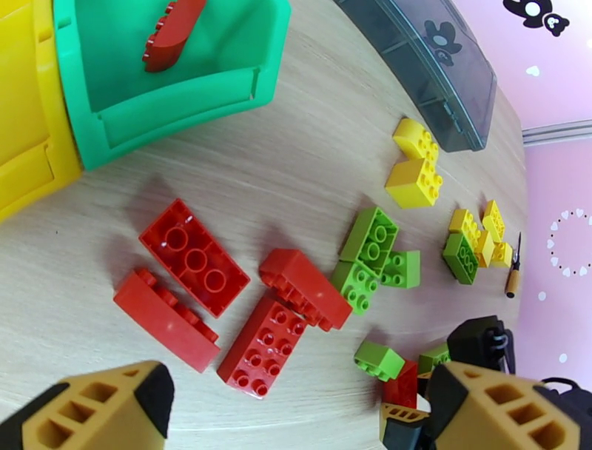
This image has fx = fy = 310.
Query: For someone facing the lens head-on, which arm, right or left, would have to reach across their body to touch the yellow bin @ (40, 163)?
Result: left
Query: Which direction, right or left, do you sweep the green brick @ (371, 240) to get it closer to the gripper, as the camera sees it?
Result: left
